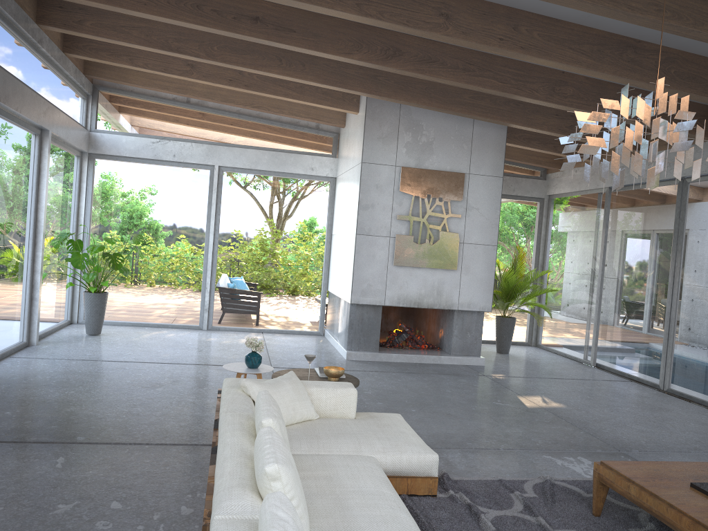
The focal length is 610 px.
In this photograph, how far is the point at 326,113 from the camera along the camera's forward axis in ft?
31.8

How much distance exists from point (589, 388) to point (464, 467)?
3.85 m

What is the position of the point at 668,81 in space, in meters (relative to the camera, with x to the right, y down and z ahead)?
(2.96, -1.73, 5.77)

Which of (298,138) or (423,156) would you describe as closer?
(423,156)

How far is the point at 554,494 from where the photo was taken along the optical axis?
4.05 meters

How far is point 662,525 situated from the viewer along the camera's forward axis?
12.1 ft

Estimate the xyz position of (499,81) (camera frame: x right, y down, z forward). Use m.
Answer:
(1.59, -2.00, 6.68)

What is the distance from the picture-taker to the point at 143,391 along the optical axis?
231 inches

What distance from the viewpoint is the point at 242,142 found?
395 inches

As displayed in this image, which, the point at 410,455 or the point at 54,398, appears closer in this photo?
the point at 410,455

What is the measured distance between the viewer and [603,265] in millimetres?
9296

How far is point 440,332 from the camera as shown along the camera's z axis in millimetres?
9269

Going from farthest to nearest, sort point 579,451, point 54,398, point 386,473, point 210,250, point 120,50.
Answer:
1. point 210,250
2. point 120,50
3. point 54,398
4. point 579,451
5. point 386,473

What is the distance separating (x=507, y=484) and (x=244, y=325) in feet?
22.0

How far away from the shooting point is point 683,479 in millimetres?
3532

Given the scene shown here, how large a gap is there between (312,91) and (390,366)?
3.94m

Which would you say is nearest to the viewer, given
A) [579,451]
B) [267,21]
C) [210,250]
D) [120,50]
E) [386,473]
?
[386,473]

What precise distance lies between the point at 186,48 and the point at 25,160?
230 cm

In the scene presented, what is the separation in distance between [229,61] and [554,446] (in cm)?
549

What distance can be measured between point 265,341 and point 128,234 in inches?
111

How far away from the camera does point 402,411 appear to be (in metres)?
5.88

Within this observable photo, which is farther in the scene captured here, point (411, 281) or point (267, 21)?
point (411, 281)

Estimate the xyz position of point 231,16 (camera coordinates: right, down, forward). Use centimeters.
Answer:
(-122, -249, 612)
